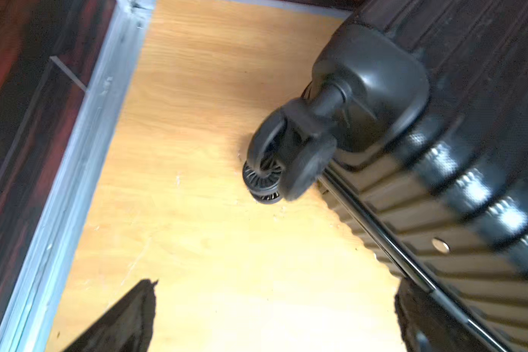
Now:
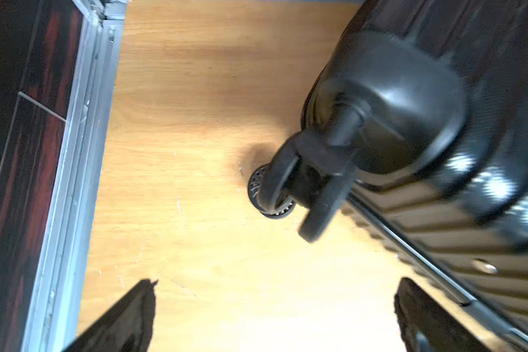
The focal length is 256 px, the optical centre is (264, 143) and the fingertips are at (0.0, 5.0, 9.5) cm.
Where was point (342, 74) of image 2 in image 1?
[331, 56]
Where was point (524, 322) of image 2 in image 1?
[477, 311]
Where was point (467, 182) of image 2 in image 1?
[423, 154]
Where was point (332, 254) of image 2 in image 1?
[317, 246]
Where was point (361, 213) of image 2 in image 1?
[341, 196]
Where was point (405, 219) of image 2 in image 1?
[375, 199]
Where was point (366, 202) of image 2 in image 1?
[345, 184]
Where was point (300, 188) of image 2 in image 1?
[285, 155]
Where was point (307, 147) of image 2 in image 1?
[292, 112]
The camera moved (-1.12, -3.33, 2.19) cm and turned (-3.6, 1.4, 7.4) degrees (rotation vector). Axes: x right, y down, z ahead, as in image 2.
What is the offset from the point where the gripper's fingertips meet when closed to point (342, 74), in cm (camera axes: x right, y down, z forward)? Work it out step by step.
In image 1: (331, 56)
Lens distortion: small
Corrected for the turn = (331, 56) rotated by (3.6, -1.4, -7.4) degrees = (313, 30)
Disparity in y = 30 - 74 = -44 px
Pixels from centre = 30 - 143 = -113 px
Depth = (focal length × move down - pixels from centre × move ahead) / disparity = (256 × (-3.33) - (-113) × 2.19) / (-44) = (-852.48 - (-247.47)) / (-44) = -605.01 / (-44) = 13.8 cm
Right of the camera ≈ 4.2 cm
Down from the camera ≈ -3.5 cm
From the fingertips = (right, down, depth) - fingertips = (4.2, -3.5, 13.8) - (0.0, 5.0, 9.5) = (4.2, -8.5, 4.3) cm
Between the fingers? no
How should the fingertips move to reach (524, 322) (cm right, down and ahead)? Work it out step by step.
In image 1: (477, 311)
Lens distortion: small
Corrected for the turn = (477, 311) rotated by (3.6, -1.4, -7.4) degrees = (477, 259)
Disparity in y = 259 - 322 = -63 px
Pixels from centre = 259 - 143 = 116 px
Depth = (focal length × move down - pixels from centre × move ahead) / disparity = (256 × (-3.33) - 116 × 2.19) / (-63) = (-852.48 - 254.04) / (-63) = -1106.52 / (-63) = 17.6 cm
Right of the camera ≈ 18.0 cm
Down from the camera ≈ 11.6 cm
From the fingertips = (right, down, depth) - fingertips = (18.0, 11.6, 17.6) - (0.0, 5.0, 9.5) = (18.0, 6.6, 8.1) cm
Between the fingers? no
